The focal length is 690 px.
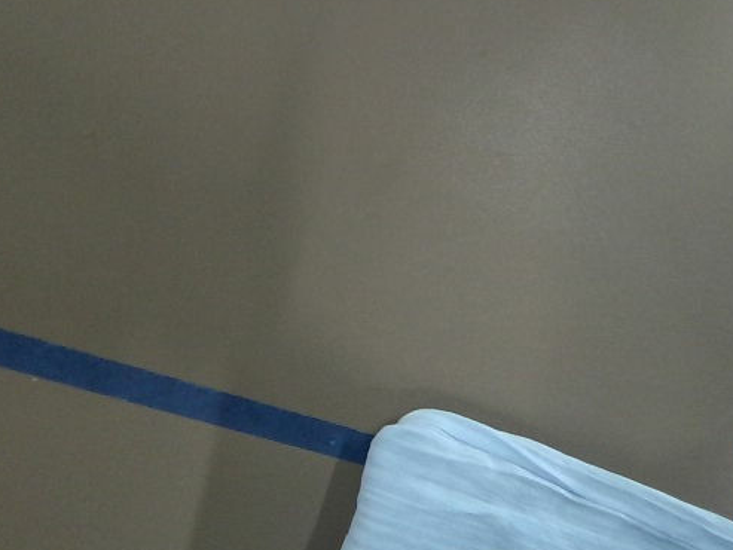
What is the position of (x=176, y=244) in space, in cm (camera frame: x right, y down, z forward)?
(-5.6, -0.9, 20.8)

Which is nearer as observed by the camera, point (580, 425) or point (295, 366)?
point (295, 366)

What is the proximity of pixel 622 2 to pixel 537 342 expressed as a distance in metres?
0.136

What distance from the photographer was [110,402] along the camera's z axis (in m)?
0.199

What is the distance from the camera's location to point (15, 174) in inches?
7.80

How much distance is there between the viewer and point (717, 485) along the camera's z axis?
0.257 metres

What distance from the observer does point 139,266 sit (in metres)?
0.205

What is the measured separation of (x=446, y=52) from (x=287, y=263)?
92mm

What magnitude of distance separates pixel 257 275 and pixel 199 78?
0.063m

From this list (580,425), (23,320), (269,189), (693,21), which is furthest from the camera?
(693,21)

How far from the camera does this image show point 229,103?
0.215 m

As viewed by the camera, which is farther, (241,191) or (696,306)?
(696,306)

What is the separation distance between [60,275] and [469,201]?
0.129m

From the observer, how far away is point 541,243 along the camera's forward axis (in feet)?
0.796

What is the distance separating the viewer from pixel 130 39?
0.208m

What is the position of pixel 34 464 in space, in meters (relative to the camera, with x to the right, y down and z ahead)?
(-0.090, 0.052, 0.193)

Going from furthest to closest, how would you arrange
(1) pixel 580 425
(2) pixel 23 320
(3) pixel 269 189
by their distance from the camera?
(1) pixel 580 425, (3) pixel 269 189, (2) pixel 23 320

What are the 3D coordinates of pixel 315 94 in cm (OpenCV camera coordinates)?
(-1.6, -5.8, 22.2)

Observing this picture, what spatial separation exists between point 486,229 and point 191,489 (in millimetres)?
125

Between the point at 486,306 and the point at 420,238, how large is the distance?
3.3 cm

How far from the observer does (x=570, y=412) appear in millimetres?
241

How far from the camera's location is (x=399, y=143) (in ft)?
0.753

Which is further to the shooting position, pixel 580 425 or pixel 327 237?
pixel 580 425
